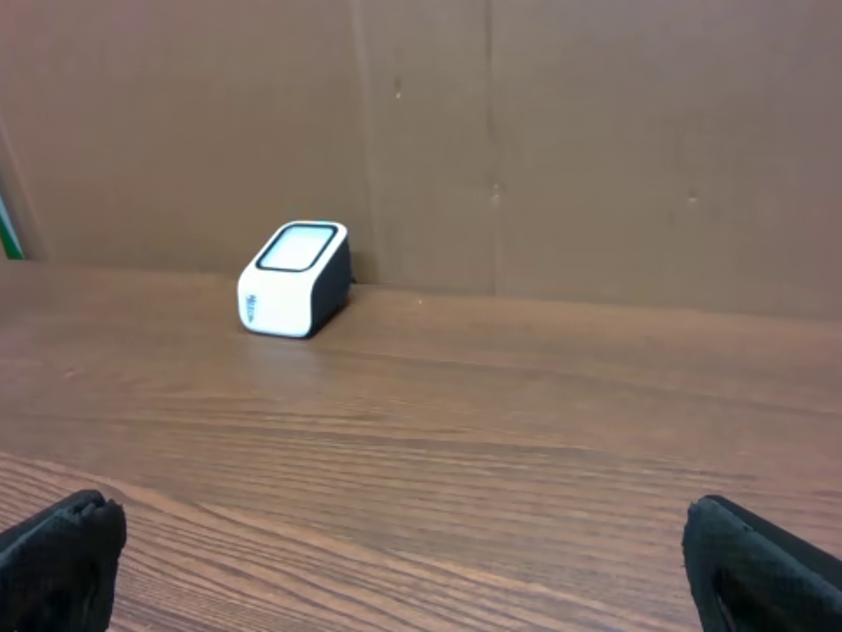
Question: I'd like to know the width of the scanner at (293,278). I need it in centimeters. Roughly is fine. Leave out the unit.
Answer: 13

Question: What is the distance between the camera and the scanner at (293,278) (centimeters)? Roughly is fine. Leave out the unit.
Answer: 58

